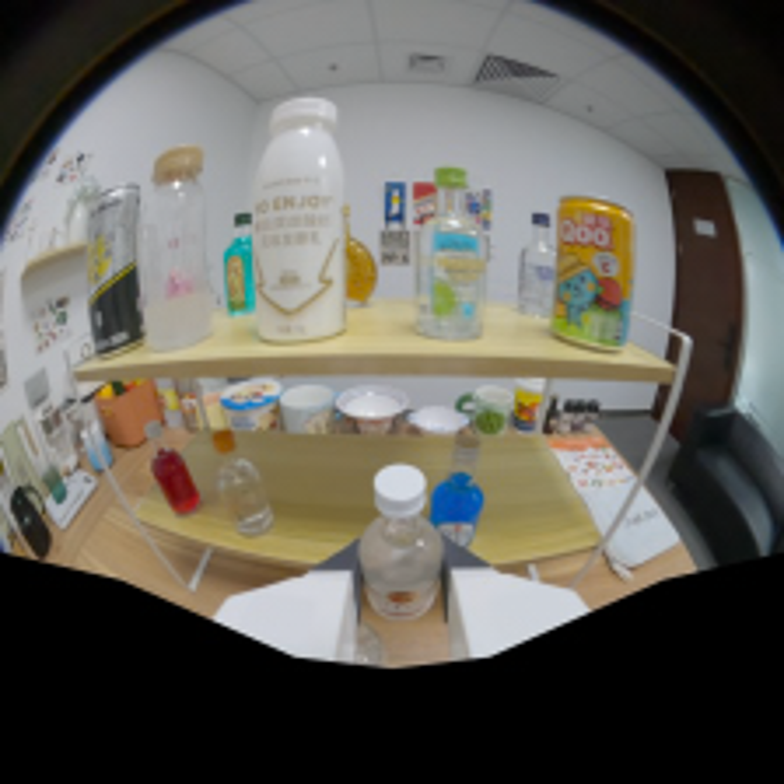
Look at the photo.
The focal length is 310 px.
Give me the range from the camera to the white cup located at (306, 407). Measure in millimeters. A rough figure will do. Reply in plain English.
595 mm, roughly.

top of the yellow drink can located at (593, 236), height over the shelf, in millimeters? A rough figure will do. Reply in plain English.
Its top is 258 mm up.

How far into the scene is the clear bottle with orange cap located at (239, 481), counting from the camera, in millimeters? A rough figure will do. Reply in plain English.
I'd estimate 208 mm.

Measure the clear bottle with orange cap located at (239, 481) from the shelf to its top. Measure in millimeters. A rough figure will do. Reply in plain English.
I'd say 92 mm.

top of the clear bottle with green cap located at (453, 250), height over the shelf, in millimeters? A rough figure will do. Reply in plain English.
Its top is 260 mm up.

